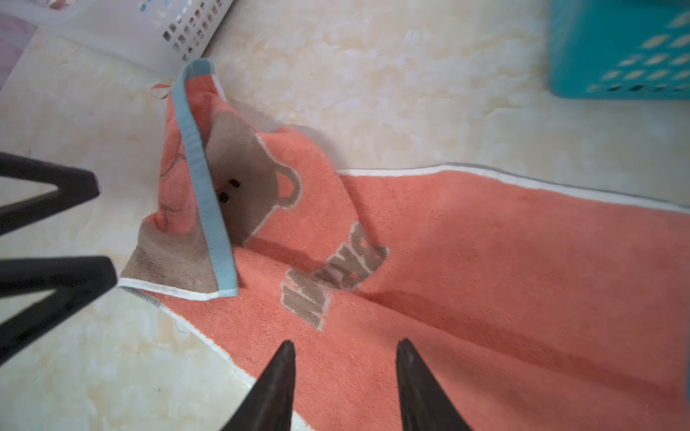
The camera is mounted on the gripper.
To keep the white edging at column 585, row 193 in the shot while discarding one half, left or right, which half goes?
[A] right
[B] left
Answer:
[B]
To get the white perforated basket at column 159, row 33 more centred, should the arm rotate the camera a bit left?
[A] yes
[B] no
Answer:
[A]
